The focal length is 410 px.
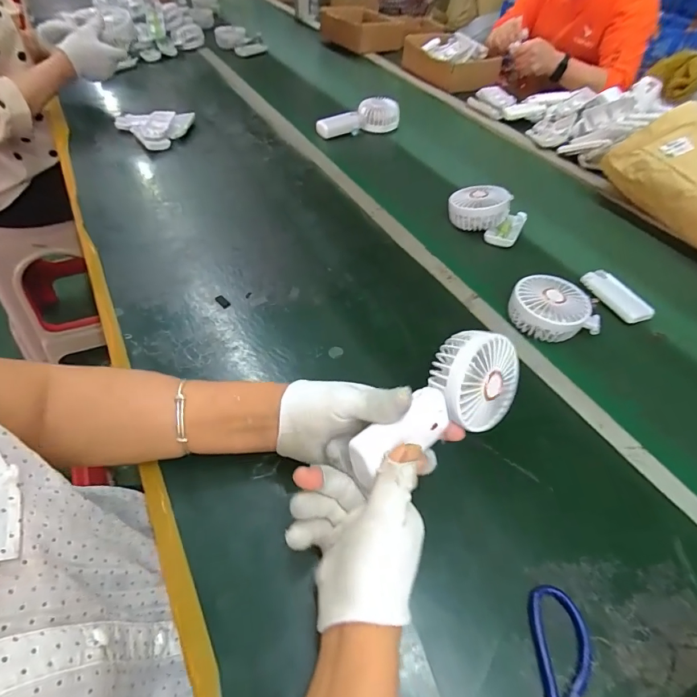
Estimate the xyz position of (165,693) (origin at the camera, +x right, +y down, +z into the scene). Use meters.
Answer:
(-0.135, 0.254, 0.305)

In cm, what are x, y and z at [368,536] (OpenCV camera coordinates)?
(1.3, 12.5, 27.6)

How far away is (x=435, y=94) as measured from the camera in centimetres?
101.5

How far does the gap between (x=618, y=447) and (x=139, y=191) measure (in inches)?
30.21

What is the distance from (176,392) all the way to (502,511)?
0.996 ft

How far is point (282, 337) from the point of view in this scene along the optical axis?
0.49 metres

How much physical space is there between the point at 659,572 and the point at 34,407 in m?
0.52

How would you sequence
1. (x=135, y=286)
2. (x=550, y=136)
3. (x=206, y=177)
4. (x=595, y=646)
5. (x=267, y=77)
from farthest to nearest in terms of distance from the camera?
(x=267, y=77) > (x=550, y=136) > (x=206, y=177) > (x=135, y=286) > (x=595, y=646)

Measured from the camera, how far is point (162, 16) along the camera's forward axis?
1037 mm

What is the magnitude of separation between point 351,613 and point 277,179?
0.66 m

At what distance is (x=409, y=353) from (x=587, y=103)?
0.80 m

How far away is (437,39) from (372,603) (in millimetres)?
1354

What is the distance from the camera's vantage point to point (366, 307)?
523mm

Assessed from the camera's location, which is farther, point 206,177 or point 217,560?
point 206,177

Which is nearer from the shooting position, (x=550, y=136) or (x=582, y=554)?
(x=582, y=554)

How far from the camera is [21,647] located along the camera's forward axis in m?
0.20

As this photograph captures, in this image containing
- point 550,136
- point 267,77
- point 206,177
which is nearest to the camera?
point 206,177

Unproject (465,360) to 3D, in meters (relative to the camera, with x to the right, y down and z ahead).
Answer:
(0.097, 0.010, 0.344)

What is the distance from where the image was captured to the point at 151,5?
102.7 cm

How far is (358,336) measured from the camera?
0.49m

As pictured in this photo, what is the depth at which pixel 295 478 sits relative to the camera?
31.0 cm

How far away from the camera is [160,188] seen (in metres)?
0.70

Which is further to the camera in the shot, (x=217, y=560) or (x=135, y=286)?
(x=135, y=286)
